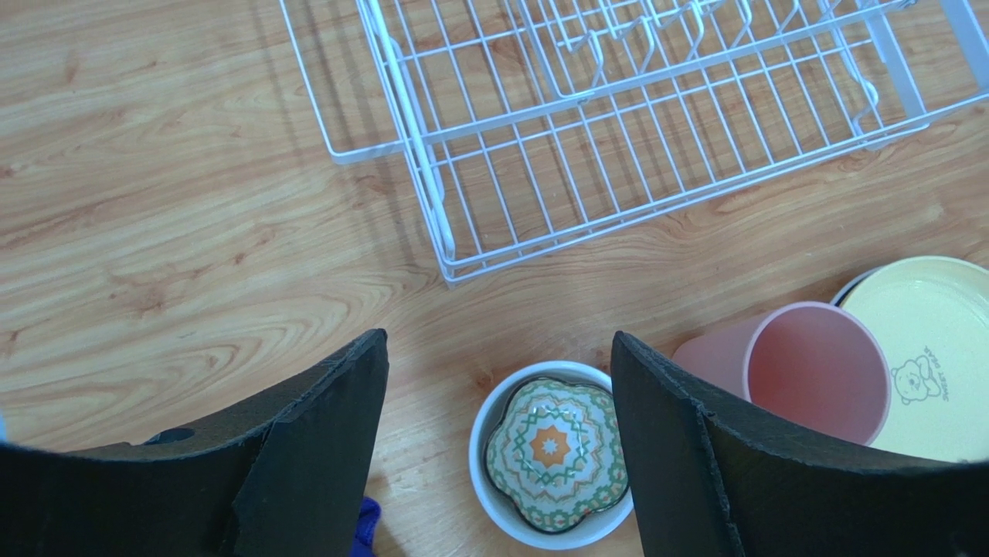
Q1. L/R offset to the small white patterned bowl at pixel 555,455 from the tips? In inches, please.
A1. right 1.5

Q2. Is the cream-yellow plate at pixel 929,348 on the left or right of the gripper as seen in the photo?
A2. right

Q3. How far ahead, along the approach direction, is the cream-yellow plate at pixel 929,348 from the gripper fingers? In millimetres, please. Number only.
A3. 141

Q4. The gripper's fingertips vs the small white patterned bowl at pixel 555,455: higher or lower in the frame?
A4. higher

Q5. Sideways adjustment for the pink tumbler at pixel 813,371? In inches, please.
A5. right 7.7

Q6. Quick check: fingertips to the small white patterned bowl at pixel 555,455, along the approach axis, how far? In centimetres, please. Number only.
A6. 5.6

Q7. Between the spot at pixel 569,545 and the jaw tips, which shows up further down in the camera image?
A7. the spot at pixel 569,545

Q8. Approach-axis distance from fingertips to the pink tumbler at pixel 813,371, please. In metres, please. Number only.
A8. 0.079

